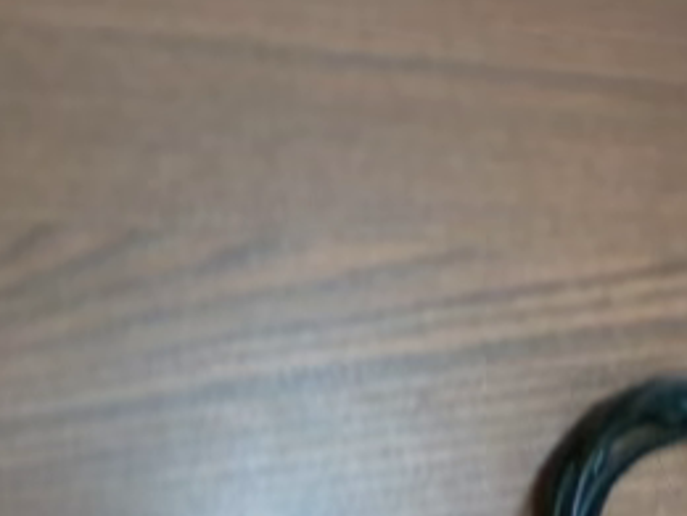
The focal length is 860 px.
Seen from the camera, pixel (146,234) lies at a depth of 323 mm.
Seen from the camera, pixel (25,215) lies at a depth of 313 mm.
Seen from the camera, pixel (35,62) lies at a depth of 341 mm.
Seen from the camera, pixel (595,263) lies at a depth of 369 mm.
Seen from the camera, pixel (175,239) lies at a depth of 325 mm.
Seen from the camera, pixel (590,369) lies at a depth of 347 mm.
